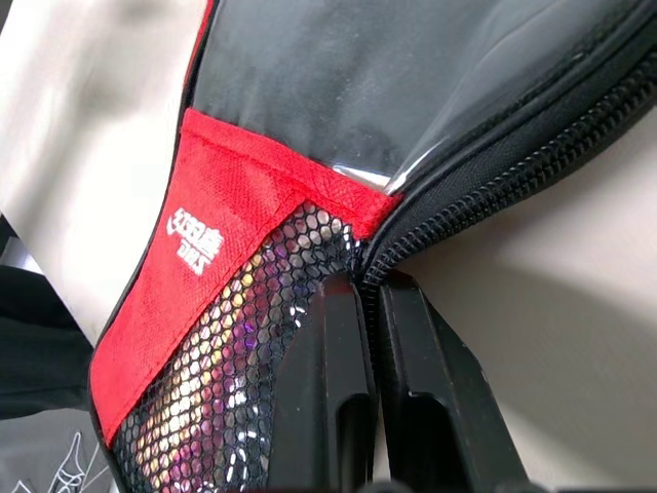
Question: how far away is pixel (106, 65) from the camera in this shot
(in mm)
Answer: 277 mm.

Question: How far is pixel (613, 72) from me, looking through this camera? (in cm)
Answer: 6.4 cm.

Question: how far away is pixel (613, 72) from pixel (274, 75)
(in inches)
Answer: 3.8 in.

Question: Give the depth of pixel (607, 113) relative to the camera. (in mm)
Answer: 66 mm.

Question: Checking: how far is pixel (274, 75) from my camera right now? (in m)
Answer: 0.132 m.

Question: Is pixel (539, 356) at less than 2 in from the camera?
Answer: No.

